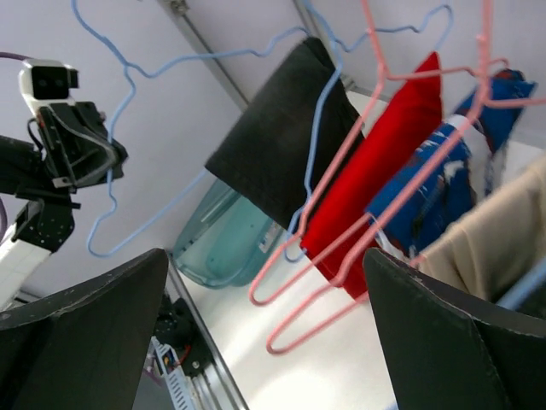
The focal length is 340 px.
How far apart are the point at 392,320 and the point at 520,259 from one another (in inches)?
11.86

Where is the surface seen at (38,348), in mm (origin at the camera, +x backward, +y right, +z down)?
(-66, -47, 28)

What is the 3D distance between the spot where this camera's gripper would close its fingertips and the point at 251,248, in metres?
0.562

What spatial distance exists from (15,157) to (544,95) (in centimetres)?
79.0

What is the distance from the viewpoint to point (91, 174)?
38.1 cm

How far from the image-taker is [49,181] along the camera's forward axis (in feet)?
1.471

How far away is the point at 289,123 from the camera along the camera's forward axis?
45.9 cm

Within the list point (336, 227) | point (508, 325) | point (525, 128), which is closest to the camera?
point (508, 325)

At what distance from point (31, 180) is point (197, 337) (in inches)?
18.20

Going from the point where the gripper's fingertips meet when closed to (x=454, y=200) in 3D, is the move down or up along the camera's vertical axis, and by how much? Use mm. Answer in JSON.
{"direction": "up", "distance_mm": 29}

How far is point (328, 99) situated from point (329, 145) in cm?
6.6

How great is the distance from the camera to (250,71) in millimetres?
873

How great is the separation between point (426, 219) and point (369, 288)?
26.4 cm

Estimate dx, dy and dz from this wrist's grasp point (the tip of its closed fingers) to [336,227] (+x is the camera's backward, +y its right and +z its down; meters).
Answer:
(-0.246, 0.079, 0.003)

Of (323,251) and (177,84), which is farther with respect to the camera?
(177,84)

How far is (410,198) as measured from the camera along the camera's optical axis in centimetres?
35.6

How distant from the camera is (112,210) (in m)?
0.829

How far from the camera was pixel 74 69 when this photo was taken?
0.418m

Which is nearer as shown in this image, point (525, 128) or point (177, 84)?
point (525, 128)

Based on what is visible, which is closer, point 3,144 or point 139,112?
point 3,144

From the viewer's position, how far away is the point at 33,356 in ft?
0.214

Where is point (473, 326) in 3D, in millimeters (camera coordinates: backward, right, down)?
(-71, 43, 26)

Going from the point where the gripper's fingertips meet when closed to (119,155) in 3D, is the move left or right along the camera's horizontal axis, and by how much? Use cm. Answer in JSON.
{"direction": "left", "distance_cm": 16.1}

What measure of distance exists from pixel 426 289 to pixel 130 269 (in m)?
0.093

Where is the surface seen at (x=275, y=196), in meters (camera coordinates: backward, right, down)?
(-0.477, 0.004, -0.016)

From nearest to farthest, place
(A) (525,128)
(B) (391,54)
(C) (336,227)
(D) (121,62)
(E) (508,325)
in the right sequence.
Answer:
(E) (508,325) < (C) (336,227) < (A) (525,128) < (D) (121,62) < (B) (391,54)

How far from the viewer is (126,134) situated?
78.6cm
